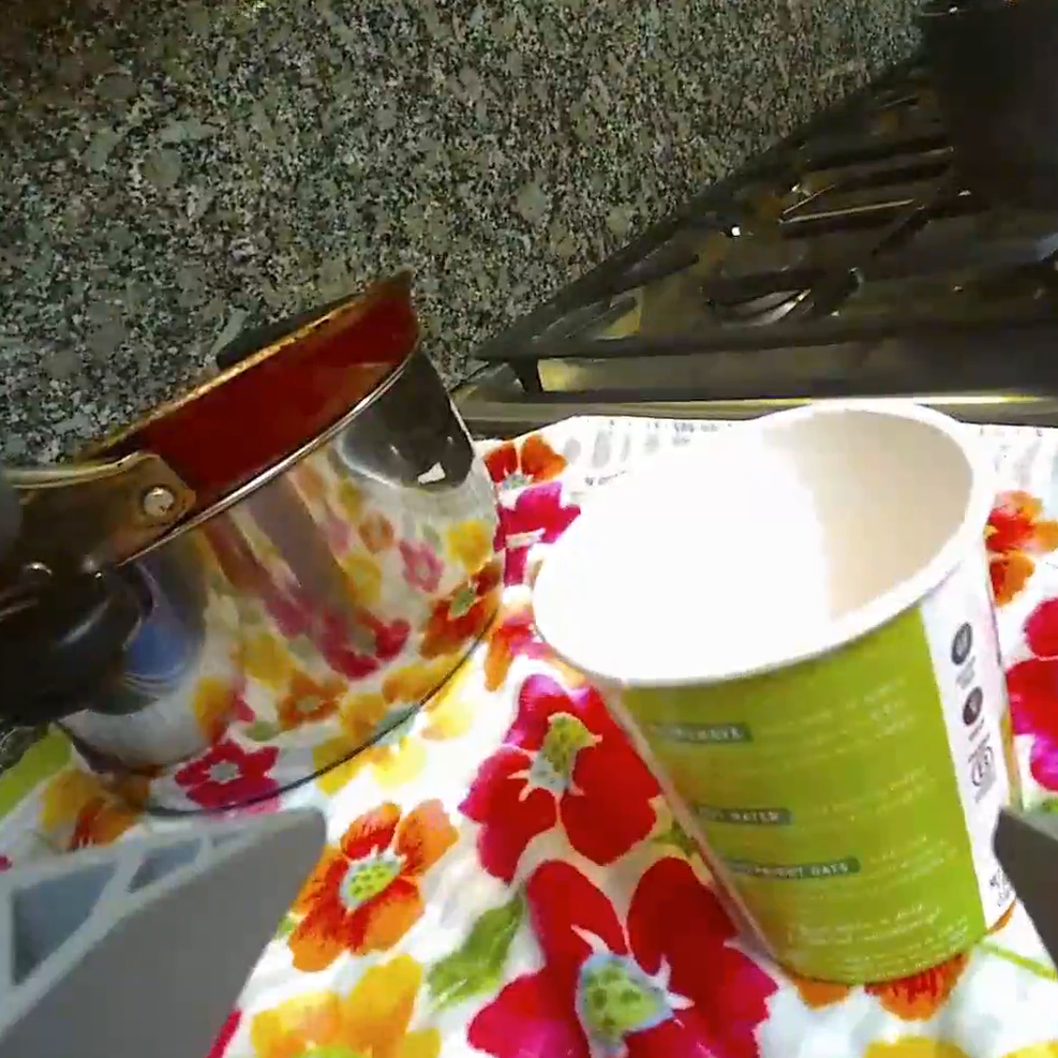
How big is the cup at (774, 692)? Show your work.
Actual size ≈ 11.4 cm
Endpoints: (751, 423), (798, 972)
Apparent size = √((798 - 751)² + (972 - 423)²) = 551 px
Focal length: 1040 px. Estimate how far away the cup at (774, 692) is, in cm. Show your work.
Depth = focal length · actual size / apparent size = 1040 · 11.4 / 551 = 21.5 cm
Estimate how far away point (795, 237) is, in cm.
60.2
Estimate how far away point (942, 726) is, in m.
0.17
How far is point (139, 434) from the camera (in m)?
0.27
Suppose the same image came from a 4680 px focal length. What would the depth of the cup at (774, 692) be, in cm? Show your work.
Depth = focal length · actual size / apparent size = 4680 · 11.4 / 551 = 96.8 cm
